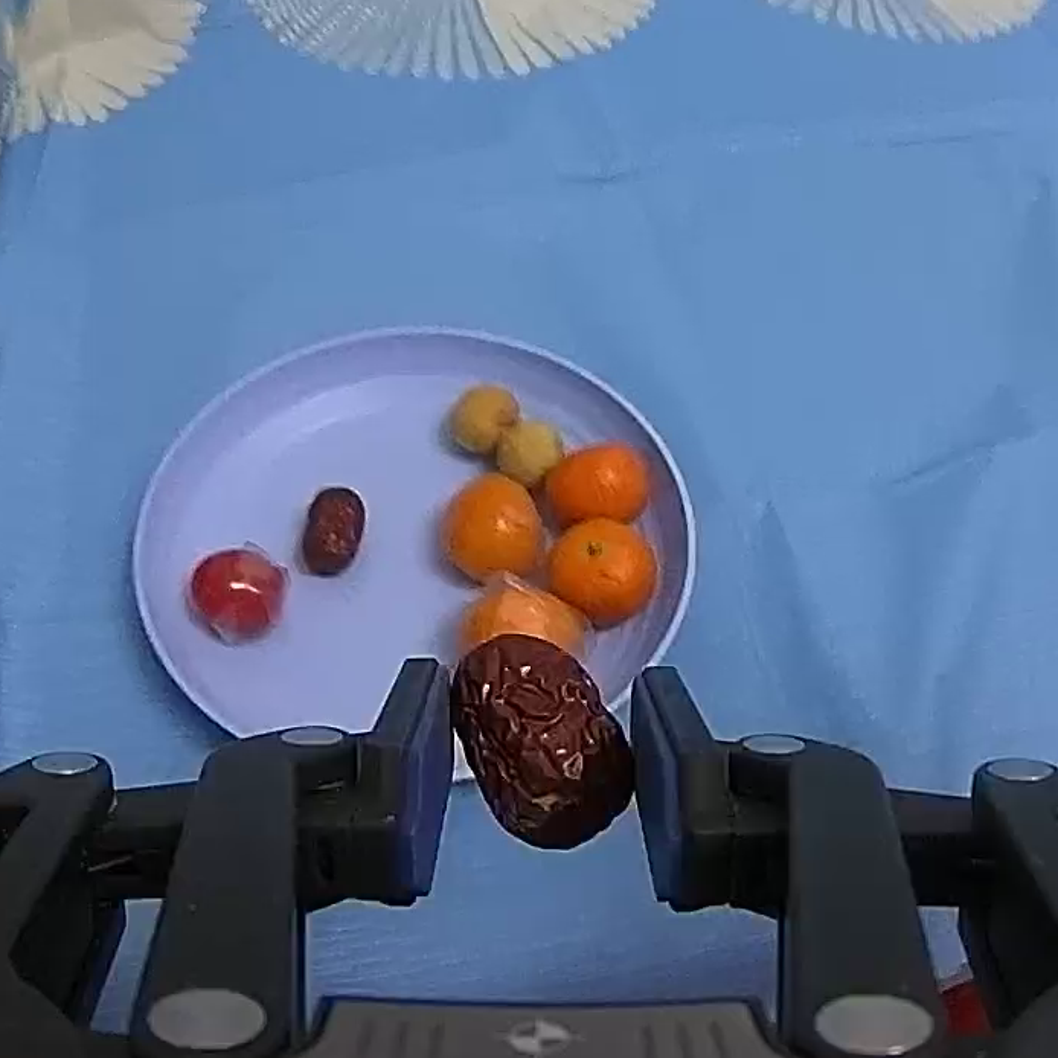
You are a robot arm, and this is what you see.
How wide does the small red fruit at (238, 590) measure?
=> 3.3cm.
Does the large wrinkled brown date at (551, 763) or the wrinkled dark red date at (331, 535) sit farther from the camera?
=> The wrinkled dark red date.
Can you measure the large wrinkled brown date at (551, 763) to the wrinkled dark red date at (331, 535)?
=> 28.4cm.
